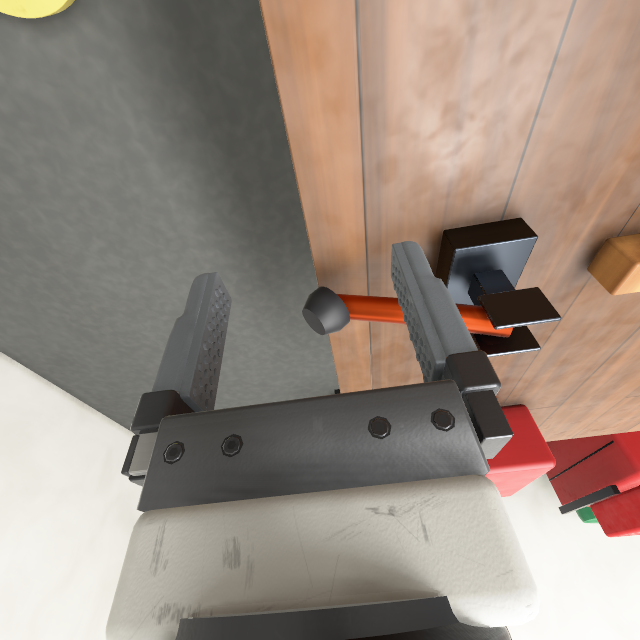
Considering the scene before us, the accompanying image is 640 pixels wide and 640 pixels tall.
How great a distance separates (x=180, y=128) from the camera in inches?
36.94

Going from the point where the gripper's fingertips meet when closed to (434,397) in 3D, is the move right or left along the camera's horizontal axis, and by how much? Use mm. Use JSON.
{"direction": "right", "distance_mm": 30}

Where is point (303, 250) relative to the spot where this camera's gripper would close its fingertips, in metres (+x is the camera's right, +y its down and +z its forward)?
(-0.064, -0.271, 1.176)

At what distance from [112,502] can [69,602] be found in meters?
0.54

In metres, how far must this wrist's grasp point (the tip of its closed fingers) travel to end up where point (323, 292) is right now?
0.20

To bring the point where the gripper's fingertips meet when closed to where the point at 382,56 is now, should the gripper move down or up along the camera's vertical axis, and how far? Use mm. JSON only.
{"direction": "up", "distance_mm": 163}

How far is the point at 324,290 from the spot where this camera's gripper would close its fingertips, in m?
0.20

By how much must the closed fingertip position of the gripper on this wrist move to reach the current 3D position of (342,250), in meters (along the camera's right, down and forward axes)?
(0.030, -0.056, 0.209)

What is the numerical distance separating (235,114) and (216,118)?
0.06 meters

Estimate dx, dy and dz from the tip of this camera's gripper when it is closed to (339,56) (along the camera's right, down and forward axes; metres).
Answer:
(0.019, -0.161, 0.085)

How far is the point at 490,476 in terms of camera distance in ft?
2.02

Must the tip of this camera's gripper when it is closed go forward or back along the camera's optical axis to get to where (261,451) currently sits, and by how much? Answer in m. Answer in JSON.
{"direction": "back", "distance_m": 0.064}

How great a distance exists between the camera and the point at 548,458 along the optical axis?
597mm

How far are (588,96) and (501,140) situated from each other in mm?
64

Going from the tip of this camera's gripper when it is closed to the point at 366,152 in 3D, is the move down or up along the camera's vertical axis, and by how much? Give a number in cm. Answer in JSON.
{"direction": "up", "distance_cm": 12.2}

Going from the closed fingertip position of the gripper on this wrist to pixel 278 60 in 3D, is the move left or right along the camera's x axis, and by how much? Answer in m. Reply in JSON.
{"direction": "left", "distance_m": 0.023}

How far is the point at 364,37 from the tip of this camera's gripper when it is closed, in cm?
18.9

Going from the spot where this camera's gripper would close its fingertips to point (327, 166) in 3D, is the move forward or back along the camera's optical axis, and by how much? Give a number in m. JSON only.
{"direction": "forward", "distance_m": 0.140}

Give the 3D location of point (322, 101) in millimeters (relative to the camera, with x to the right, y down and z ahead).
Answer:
(2, -163, 233)

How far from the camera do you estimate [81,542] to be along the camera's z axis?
196.8cm
